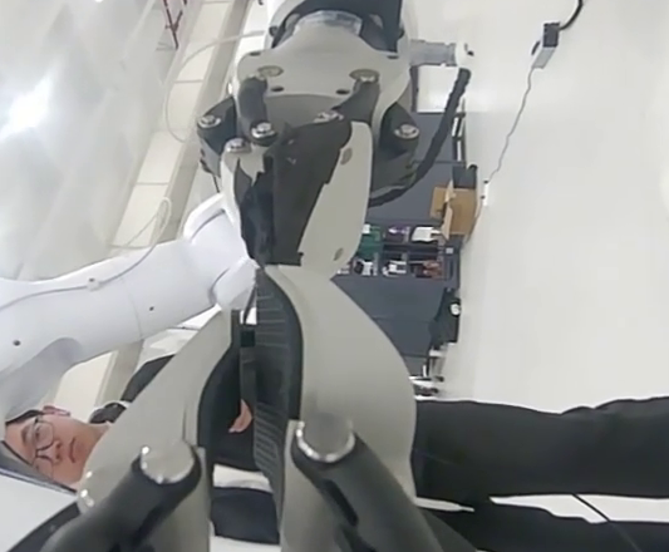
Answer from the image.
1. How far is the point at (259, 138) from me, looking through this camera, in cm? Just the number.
20.0
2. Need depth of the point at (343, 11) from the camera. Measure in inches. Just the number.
10.1
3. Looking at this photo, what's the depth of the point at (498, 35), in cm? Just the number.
399.9
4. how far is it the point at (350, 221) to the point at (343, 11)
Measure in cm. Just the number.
10.9
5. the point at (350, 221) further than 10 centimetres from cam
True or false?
True
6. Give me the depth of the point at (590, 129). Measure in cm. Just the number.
245.6
